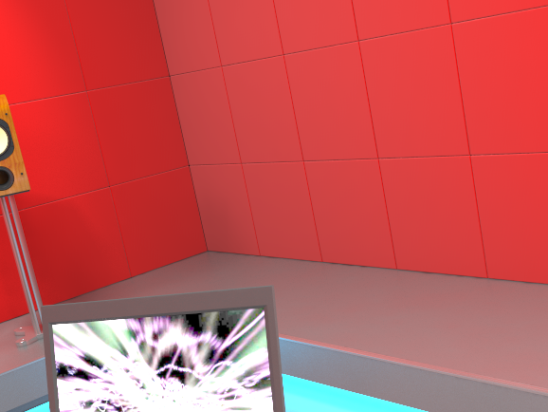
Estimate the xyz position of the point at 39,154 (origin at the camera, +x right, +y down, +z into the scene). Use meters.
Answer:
(-1.15, -0.25, 4.25)

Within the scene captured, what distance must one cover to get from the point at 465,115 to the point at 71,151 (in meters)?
2.11

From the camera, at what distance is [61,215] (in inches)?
170

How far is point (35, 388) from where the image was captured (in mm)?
3425

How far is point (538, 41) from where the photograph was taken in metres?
2.85

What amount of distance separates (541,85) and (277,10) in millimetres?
1421

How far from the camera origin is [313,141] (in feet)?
12.8

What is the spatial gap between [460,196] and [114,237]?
200cm

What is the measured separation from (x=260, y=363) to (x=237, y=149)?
11.2 ft

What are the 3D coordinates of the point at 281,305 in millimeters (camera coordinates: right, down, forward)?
(30, 413, 3501)

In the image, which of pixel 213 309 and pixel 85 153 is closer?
pixel 213 309

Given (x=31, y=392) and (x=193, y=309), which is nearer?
(x=193, y=309)

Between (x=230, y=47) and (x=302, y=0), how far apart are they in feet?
1.98

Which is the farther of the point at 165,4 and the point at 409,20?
the point at 165,4

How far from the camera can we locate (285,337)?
121 inches

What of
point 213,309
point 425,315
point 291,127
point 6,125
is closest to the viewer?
point 213,309

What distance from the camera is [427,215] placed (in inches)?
136

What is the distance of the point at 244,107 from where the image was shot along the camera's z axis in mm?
4246

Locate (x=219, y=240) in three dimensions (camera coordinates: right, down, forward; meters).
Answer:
(-0.30, 0.19, 4.74)

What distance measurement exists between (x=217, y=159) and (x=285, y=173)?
56 centimetres

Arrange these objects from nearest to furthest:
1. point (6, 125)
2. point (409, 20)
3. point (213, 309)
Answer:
point (213, 309) → point (409, 20) → point (6, 125)

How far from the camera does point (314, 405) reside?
3040 millimetres

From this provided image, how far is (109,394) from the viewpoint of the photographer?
110 cm
